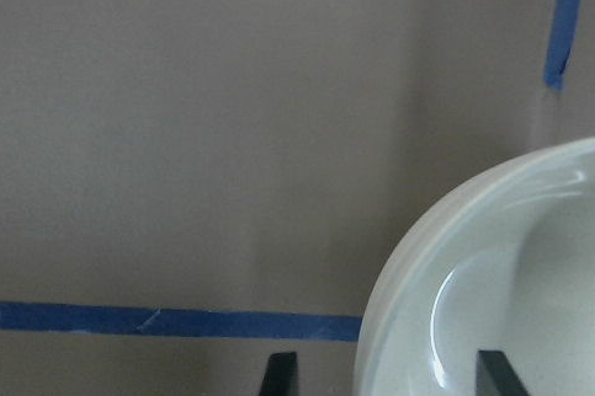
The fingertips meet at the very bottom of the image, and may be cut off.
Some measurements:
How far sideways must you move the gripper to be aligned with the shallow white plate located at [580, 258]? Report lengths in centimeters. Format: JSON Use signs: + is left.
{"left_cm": -7.9}
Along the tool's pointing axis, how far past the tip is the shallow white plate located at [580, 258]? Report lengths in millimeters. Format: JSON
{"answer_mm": 63}
